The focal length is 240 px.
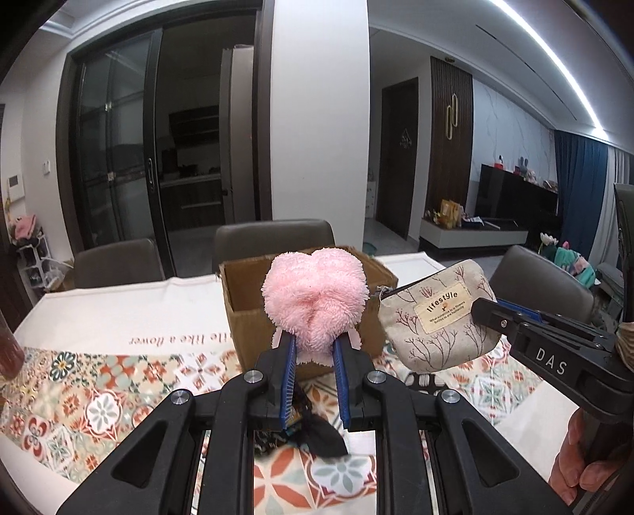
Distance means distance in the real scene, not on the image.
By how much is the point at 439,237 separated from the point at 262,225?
207.4 centimetres

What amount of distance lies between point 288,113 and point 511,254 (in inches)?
49.20

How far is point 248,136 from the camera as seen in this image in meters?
1.282

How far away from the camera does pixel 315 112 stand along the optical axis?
46.07 inches

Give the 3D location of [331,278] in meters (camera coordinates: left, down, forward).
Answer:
(-0.008, 0.004, 0.118)

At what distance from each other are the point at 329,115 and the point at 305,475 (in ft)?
4.902

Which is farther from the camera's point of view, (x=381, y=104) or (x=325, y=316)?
(x=381, y=104)

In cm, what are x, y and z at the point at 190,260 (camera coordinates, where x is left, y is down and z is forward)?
(132.5, -10.0, 236.0)

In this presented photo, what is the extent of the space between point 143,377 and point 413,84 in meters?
3.338

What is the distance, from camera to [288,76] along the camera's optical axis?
3.395 feet

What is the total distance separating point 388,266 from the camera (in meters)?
0.704

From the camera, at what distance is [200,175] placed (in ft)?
9.532

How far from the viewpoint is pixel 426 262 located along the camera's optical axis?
2.398 feet

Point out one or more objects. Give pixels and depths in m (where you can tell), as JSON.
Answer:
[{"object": "pouch", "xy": [438, 321], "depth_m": 0.172}, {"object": "pink fluffy band", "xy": [315, 301]}]

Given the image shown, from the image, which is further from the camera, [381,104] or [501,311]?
[381,104]

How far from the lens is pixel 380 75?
263.5 centimetres

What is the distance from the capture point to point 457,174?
230.8 cm

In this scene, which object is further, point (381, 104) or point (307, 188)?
point (381, 104)
